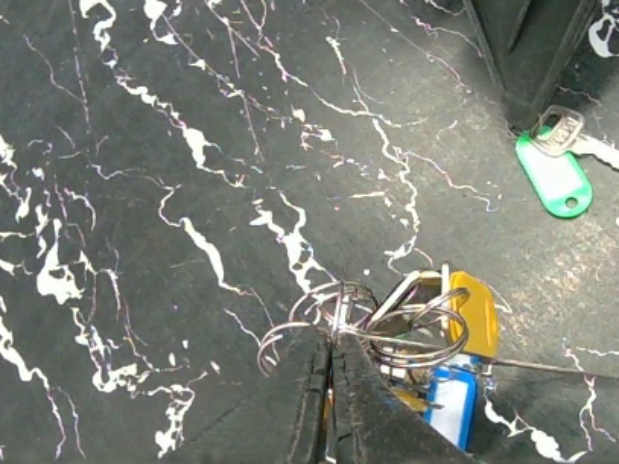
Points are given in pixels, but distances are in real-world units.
How far do you reckon pixel [12, 379] is from pixel [9, 78]? Roughly is fine.

22 centimetres

How far do you reckon pixel [577, 136] is from pixel [609, 209]? Roughly is fine.

4 centimetres

How far do you reckon pixel [549, 143] is from pixel [358, 356]? Roughly is fine.

23 centimetres

ok so pixel [577, 136] and pixel [12, 379], which one is further away from the camera in this shot

pixel [12, 379]

For this image, determine the depth of pixel [609, 209]. Roughly is fine.

29 centimetres

How much extra distance from the camera does pixel [9, 78] have compared with pixel [358, 356]? Roughly is fine.

37 centimetres

